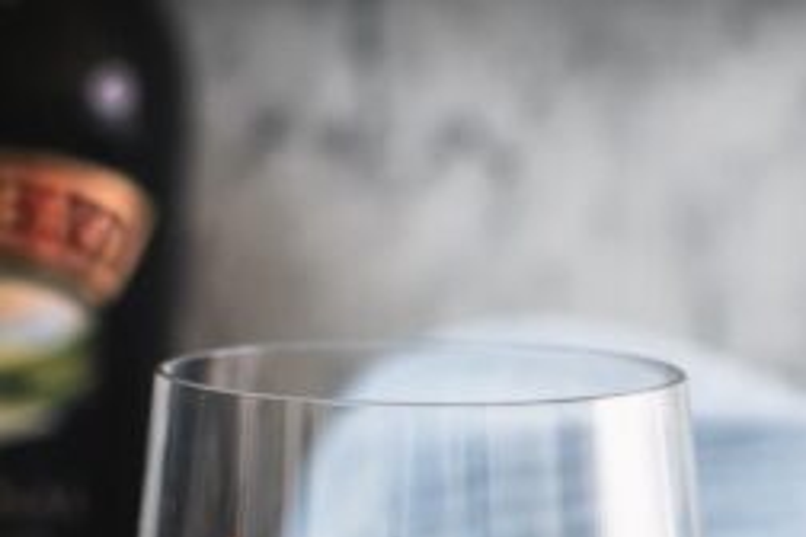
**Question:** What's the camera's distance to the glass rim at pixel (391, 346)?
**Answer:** 26.6 in

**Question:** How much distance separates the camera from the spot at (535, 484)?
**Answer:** 24.5 in

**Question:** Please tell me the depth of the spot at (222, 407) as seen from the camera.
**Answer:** 24.5 in

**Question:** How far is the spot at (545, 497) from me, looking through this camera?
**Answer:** 24.6 in

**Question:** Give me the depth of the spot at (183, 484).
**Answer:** 24.7 in

